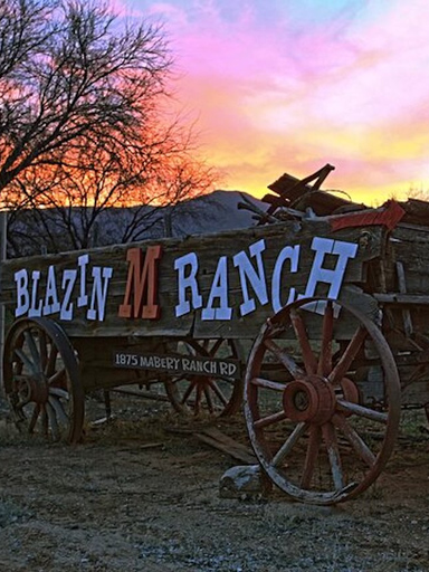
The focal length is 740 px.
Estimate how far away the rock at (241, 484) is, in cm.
526.2
